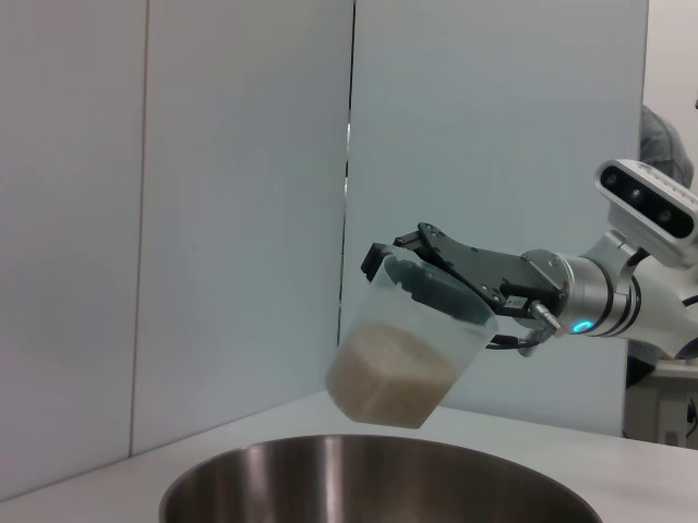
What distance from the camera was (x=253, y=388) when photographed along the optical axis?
82.9 centimetres

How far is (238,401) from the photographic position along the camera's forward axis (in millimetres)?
803

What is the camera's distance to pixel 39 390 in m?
0.566

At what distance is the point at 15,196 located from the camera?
0.539 meters

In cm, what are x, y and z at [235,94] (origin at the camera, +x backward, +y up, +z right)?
(-77.6, 19.8, -12.4)

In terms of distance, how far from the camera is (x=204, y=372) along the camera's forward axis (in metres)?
0.749

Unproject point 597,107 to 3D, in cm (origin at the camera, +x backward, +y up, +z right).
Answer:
(-85.1, 19.9, 32.4)

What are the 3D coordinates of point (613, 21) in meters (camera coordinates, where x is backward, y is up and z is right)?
(-0.846, 0.307, 0.342)

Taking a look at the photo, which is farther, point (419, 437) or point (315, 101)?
point (315, 101)

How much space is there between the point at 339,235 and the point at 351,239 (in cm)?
1.9

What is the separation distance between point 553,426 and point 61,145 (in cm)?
66.3

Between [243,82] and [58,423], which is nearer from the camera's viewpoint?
[58,423]

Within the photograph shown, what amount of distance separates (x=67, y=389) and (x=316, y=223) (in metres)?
0.445

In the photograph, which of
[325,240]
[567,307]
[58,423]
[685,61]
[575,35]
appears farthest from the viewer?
[685,61]

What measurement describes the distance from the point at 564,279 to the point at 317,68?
564 mm

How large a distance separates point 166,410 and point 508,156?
545 mm

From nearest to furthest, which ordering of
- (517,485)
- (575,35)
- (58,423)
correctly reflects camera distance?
(517,485) < (58,423) < (575,35)

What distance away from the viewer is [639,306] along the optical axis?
1.681ft

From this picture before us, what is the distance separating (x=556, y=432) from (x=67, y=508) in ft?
1.835

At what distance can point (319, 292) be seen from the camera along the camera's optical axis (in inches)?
37.66

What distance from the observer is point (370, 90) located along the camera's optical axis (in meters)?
1.002

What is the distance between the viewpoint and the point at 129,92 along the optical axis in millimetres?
638

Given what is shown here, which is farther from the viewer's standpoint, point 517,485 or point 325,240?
point 325,240
